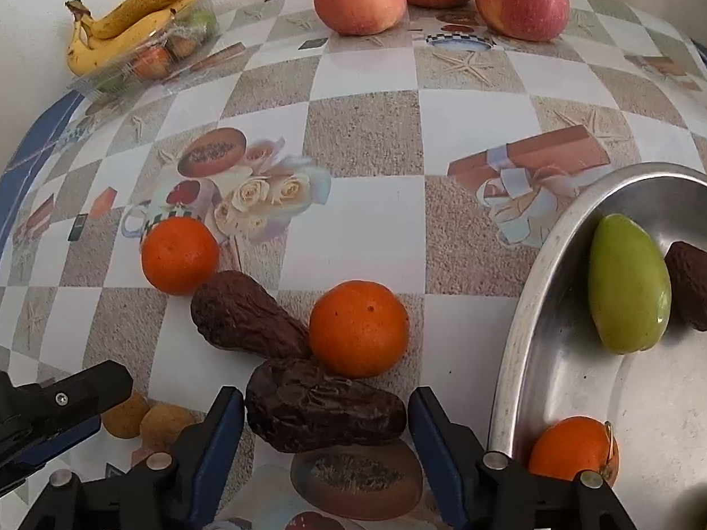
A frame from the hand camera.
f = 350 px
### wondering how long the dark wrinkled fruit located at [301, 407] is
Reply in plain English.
2.0 in, roughly.

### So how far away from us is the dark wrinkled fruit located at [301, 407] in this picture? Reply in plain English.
Maybe 4.1 in.

